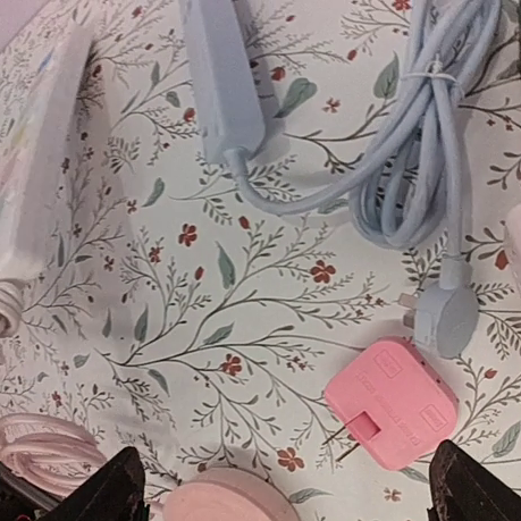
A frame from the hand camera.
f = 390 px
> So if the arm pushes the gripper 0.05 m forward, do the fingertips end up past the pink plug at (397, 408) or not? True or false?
False
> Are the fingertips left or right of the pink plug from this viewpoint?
Left
